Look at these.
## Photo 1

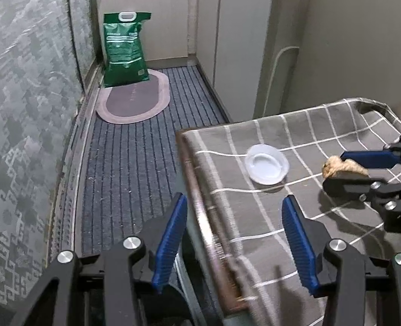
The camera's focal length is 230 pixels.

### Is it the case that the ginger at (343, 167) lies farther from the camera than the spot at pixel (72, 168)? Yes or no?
no

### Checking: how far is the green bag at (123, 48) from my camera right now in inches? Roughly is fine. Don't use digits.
forty-four inches

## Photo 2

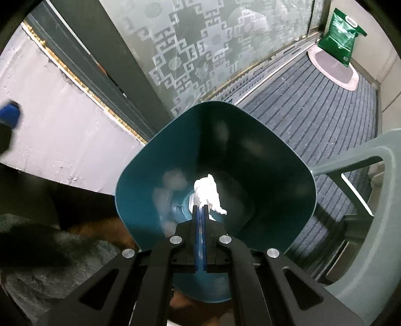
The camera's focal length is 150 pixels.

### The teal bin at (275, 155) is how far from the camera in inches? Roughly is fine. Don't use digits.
eight inches

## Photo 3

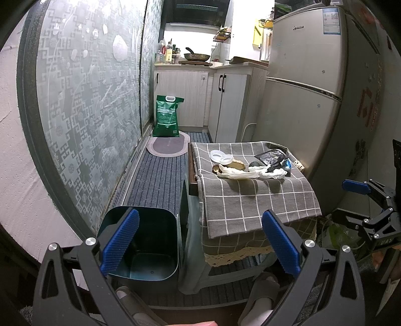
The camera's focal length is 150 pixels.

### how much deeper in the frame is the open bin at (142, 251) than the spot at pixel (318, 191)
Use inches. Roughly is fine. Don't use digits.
five inches

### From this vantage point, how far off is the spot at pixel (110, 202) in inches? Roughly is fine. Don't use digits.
twenty-four inches

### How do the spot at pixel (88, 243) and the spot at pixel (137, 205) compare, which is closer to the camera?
the spot at pixel (88, 243)

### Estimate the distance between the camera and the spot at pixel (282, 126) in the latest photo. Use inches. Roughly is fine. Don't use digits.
nineteen inches

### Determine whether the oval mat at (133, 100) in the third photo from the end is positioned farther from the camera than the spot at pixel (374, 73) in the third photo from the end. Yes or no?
yes

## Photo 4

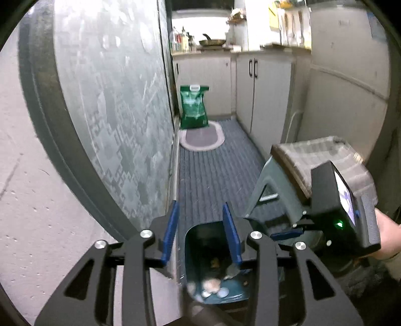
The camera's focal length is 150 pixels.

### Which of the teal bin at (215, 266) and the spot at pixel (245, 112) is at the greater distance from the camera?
the spot at pixel (245, 112)

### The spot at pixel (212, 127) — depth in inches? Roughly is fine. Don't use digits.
fifty-seven inches

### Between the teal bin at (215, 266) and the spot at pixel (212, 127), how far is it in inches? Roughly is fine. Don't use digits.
forty-eight inches

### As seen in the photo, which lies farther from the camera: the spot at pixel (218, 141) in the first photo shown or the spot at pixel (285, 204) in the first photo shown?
the spot at pixel (218, 141) in the first photo shown

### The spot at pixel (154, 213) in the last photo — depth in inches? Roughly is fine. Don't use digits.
eighteen inches

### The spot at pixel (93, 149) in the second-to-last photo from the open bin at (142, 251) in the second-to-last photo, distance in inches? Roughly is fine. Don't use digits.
seventeen inches

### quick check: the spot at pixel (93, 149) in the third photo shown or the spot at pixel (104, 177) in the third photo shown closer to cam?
the spot at pixel (93, 149) in the third photo shown

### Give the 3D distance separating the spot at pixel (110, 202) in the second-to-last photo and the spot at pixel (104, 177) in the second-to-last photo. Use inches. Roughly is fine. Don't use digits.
five inches

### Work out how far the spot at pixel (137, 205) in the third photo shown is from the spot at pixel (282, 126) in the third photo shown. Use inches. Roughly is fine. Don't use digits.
thirty-one inches

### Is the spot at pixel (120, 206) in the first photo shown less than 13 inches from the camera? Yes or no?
no

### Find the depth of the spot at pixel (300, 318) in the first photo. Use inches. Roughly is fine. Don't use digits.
four inches

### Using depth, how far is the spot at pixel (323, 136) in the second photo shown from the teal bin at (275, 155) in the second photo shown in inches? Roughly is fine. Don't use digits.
seventeen inches

